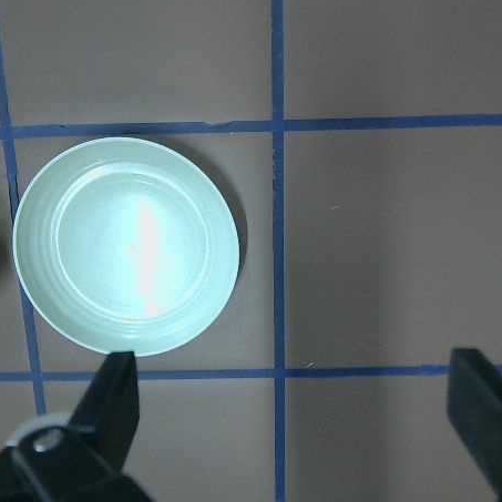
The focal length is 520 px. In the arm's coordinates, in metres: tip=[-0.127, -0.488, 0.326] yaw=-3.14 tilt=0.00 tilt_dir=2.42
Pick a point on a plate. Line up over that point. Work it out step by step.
Plate: at (126, 241)
Spot straight below the gripper: (274, 205)
Gap right in the image ≈ -0.133 m
Gap up in the image ≈ -0.031 m
Image right, in the arm's axes = (cos(yaw), sin(yaw)) = (cos(-3.14), sin(-3.14)) = (-1.000, -0.002)
Image up, in the arm's axes = (-sin(yaw), cos(yaw)) = (0.002, -1.000)
Move = gap right × image right + gap up × image up = -0.133 × (-1.000, -0.002) + (-0.031) × (0.002, -1.000) = (0.133, 0.031) m
Target = tip + move = (-0.127, -0.488) + (0.133, 0.031) = (0.006, -0.457) m
Length of the move = √(0.133² + 0.031²) = 0.137 m
Lined up before moving (within 0.02 m)? 0.137 ≥ 0.02, so no
